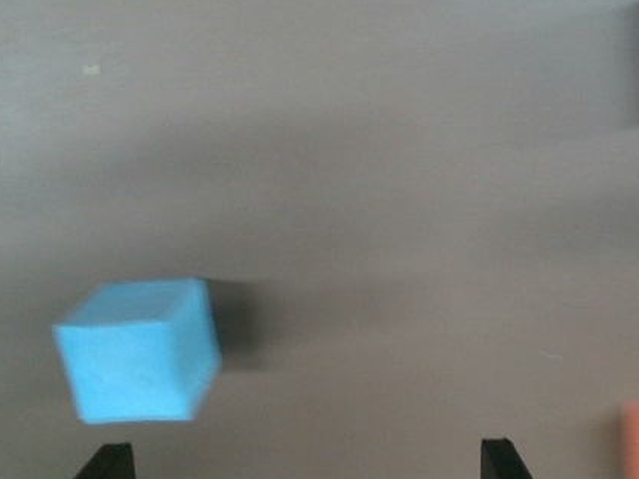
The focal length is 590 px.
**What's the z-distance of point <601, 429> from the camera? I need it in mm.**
359 mm

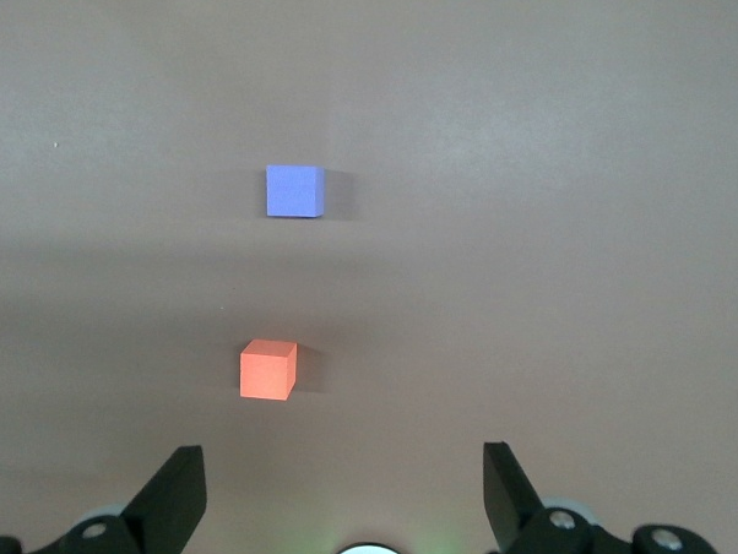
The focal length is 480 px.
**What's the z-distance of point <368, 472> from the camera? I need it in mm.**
699 mm

